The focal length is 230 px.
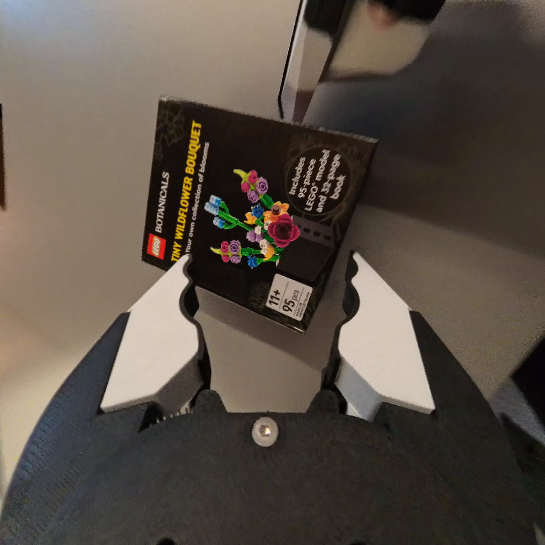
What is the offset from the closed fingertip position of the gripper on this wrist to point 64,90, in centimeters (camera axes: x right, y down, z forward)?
(-22.2, -17.9, 9.1)

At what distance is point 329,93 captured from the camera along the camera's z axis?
0.530ft

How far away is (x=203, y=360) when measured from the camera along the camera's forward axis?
72 millimetres

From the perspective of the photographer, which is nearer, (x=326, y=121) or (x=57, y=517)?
(x=57, y=517)

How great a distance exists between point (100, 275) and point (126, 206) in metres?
0.10

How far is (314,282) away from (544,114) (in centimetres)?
15.9

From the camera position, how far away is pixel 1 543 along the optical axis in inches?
1.56

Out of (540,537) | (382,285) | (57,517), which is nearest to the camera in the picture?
(57,517)

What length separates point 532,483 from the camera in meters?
0.18

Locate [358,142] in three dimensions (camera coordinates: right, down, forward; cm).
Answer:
(4.0, -6.1, 10.7)

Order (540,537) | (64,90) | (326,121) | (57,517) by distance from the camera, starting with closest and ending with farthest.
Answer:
(57,517) → (326,121) → (540,537) → (64,90)

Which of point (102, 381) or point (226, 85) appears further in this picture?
point (226, 85)

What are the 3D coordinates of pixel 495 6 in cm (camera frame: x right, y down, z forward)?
(12.3, -14.7, 12.6)

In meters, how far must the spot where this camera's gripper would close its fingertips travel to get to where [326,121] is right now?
0.10

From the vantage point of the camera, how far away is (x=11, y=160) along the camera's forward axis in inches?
11.74

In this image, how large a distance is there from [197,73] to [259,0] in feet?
0.22

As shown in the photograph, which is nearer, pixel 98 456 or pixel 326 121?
pixel 98 456

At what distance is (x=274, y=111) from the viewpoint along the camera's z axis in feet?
0.58

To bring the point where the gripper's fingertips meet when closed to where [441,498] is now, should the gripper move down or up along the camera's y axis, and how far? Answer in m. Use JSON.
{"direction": "down", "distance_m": 0.055}

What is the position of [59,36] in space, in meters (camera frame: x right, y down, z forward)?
(-0.216, -0.239, 0.232)

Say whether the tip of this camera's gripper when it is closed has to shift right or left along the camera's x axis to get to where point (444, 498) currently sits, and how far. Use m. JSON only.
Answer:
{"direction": "right", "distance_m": 0.032}

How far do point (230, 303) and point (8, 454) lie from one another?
0.94 m

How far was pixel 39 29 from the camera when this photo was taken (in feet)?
0.78

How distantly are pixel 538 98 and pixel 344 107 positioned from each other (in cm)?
10.5

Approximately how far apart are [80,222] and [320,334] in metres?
0.31

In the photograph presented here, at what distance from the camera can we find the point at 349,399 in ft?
0.23

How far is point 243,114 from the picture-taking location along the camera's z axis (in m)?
0.12
